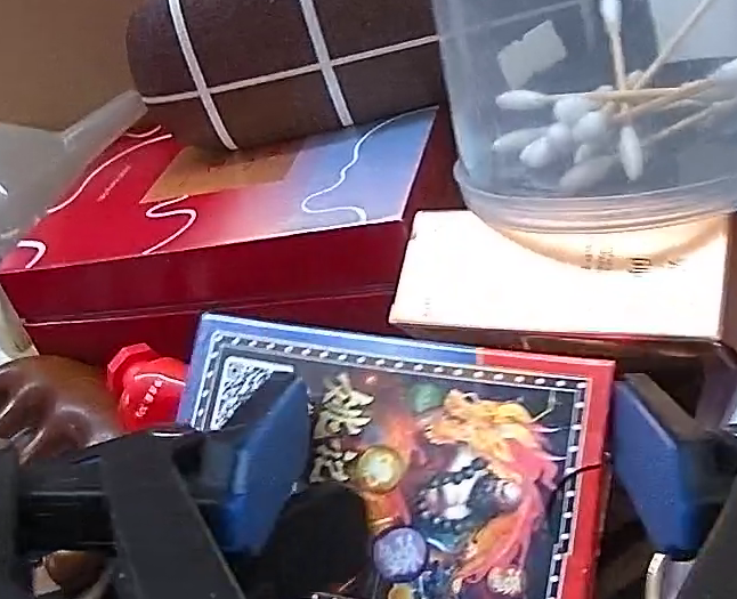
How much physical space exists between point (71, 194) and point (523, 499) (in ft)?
0.677

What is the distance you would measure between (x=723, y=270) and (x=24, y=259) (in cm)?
20.6

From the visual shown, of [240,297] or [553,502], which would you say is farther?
[240,297]

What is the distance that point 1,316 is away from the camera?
29.4 centimetres

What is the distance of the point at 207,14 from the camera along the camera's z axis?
0.240 m

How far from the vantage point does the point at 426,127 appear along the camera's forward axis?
248 millimetres

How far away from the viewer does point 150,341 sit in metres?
0.252

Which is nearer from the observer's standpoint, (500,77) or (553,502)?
(553,502)

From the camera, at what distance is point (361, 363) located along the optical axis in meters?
0.162

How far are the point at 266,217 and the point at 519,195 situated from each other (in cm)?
7.4

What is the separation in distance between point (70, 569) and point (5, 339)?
0.376 ft

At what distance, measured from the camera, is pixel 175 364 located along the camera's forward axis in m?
0.227

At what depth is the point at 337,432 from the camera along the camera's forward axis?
16.1cm

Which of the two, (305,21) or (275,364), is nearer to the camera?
(275,364)

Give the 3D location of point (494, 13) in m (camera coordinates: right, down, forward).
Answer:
(0.028, -0.064, 0.184)

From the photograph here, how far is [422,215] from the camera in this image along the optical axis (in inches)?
8.42

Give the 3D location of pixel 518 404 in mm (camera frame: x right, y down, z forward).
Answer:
(27, 19, 151)

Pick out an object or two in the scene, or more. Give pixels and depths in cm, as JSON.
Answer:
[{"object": "tan carton", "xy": [555, 297], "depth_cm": 18.3}]
